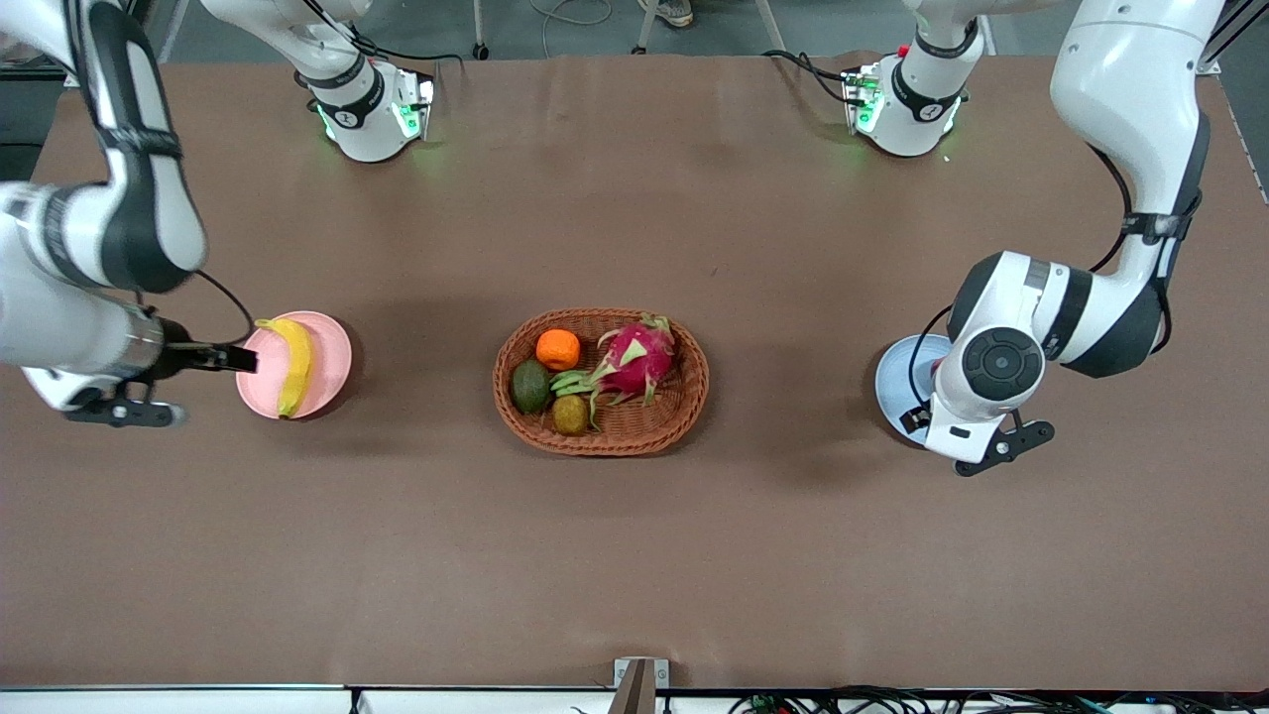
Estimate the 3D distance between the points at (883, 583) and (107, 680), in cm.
117.0
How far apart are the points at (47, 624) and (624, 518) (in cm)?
89.2
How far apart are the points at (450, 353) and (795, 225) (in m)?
0.675
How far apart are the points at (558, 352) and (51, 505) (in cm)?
85.9
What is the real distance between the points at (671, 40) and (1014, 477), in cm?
201.6
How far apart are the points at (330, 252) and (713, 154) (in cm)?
75.5
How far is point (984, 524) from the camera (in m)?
1.031
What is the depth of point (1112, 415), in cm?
108.8
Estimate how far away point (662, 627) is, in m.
0.981
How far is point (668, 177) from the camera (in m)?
1.258
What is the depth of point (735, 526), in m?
1.035
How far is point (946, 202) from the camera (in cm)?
124.2
